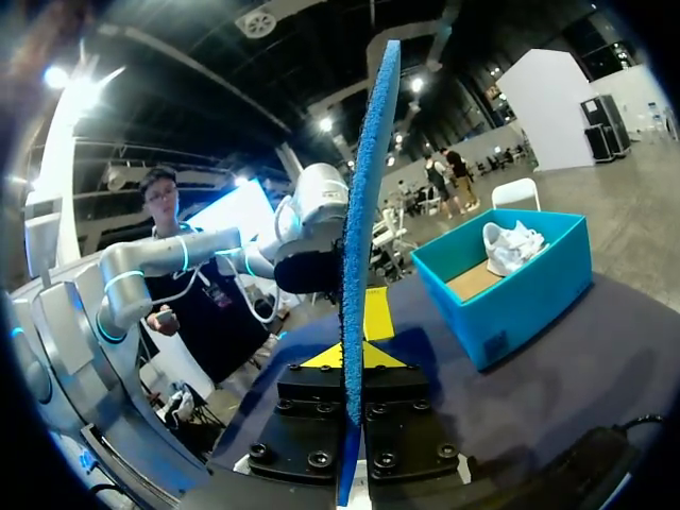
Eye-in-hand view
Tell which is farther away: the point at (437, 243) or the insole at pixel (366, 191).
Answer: the point at (437, 243)
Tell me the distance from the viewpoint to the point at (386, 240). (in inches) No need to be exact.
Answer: approximately 120 inches
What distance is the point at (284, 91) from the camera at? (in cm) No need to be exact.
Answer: approximately 416 centimeters
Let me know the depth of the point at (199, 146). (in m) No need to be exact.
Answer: approximately 4.25 meters
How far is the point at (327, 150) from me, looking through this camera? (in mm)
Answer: approximately 6395 millimeters
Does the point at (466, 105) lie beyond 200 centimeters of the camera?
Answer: yes
